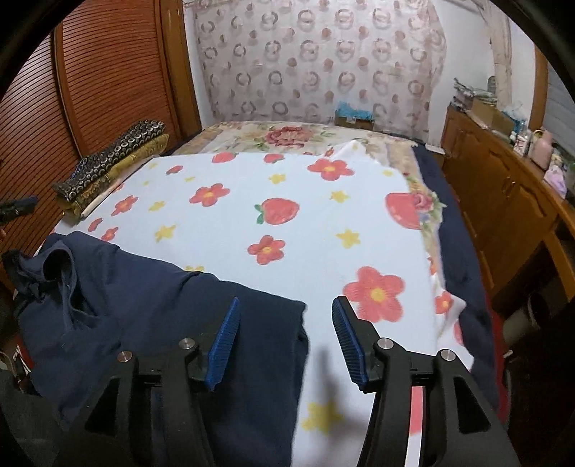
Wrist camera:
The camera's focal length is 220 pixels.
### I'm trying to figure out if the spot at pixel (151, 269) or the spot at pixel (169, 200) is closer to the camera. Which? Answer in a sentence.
The spot at pixel (151, 269) is closest.

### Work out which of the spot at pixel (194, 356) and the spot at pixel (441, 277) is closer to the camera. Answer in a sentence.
The spot at pixel (194, 356) sits closer.

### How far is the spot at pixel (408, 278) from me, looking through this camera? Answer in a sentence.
The depth is 19 cm.

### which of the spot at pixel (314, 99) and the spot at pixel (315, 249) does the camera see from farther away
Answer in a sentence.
The spot at pixel (314, 99) is further away.

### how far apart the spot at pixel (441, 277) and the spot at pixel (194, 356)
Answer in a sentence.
My estimate is 59 cm.

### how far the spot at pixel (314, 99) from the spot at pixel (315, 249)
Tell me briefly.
Around 197 cm, point to point.

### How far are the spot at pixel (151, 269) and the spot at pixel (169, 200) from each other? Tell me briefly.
Roughly 16 cm in a straight line.

